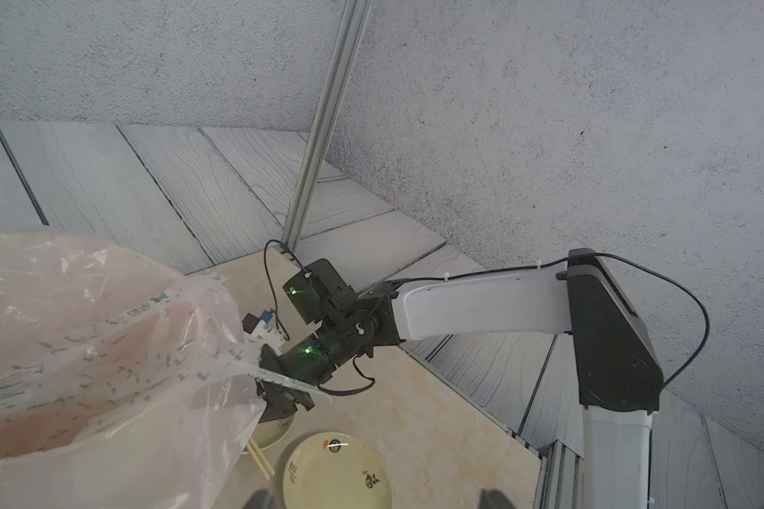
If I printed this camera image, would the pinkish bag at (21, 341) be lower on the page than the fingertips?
no
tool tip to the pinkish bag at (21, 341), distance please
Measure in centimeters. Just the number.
31.3
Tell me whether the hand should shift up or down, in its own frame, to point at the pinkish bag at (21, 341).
down
